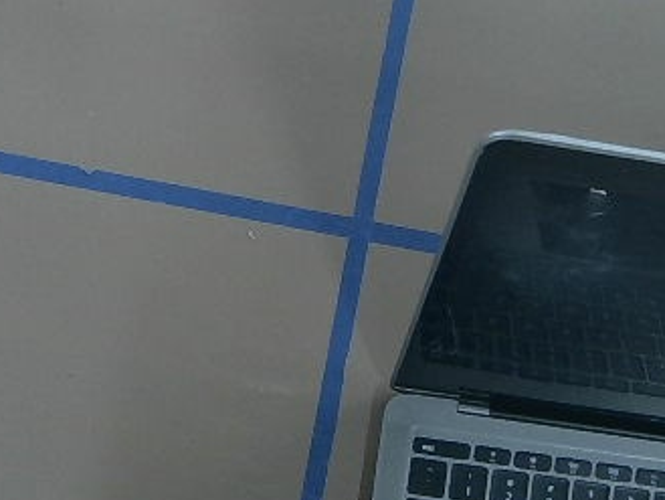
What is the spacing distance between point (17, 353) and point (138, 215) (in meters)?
0.085

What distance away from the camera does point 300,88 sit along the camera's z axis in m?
0.456

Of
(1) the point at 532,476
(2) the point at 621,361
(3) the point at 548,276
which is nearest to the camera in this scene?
(3) the point at 548,276

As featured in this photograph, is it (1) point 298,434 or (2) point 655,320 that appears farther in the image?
(1) point 298,434

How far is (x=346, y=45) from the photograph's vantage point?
458 millimetres

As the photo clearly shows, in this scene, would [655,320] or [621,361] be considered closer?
[655,320]

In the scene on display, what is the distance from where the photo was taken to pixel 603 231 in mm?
294

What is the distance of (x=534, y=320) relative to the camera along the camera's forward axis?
0.358 m

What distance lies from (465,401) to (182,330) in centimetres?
13.7

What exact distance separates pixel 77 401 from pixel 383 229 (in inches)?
6.47

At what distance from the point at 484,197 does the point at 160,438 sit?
8.96 inches

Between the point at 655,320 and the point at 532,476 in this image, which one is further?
the point at 532,476

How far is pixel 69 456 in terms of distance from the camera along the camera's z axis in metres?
0.443

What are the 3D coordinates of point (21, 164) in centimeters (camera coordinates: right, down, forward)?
(-14.9, -4.1, 45.2)

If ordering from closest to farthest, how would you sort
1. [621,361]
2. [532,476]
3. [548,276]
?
[548,276], [621,361], [532,476]

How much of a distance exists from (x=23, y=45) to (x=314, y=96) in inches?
5.63

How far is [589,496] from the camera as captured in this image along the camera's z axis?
1.433ft

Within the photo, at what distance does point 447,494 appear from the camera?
43.7 cm

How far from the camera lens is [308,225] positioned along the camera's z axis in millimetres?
452

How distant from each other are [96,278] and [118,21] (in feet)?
0.411

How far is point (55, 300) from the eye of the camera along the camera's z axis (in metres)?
0.448

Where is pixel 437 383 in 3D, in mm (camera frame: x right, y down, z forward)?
(48, 60, 427)

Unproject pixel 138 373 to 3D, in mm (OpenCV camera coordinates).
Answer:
(-91, 58, 446)
